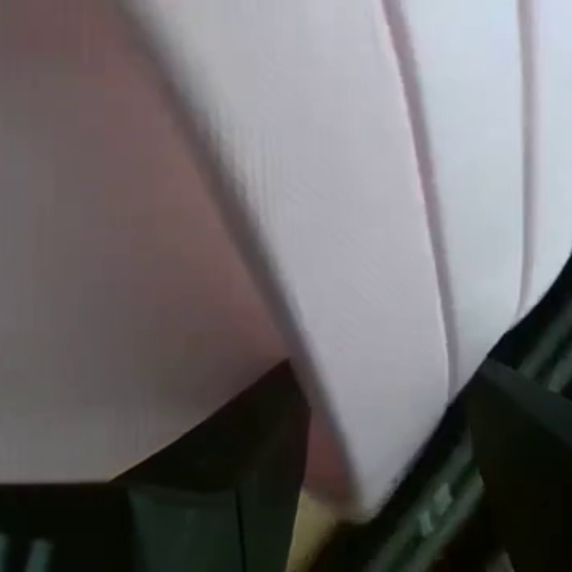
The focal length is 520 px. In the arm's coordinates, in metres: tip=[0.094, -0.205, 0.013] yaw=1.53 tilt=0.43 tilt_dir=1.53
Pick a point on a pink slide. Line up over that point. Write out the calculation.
Pink slide: pixel (169, 193)
Where the gripper would land: (392, 376)
Error right in the picture: about -0.039 m
Error up in the picture: about 0.037 m
Picture right, in the arm's axes = (cos(yaw), sin(yaw)) = (cos(1.53), sin(1.53)) = (0.041, 0.999)
Picture up, in the arm's axes = (-sin(yaw), cos(yaw)) = (-0.999, 0.041)
Move = error right * picture right + error up * picture up = -0.039 * (0.041, 0.999) + 0.037 * (-0.999, 0.041) = (-0.039, -0.037) m
New position = tip + move = (0.094, -0.205) + (-0.039, -0.037) = (0.055, -0.242) m
Length of the move = sqrt((-0.039)^2 + (-0.037)^2) = 0.054 m
Already lined up (within 0.02 m)? 0.054 >= 0.02, so no
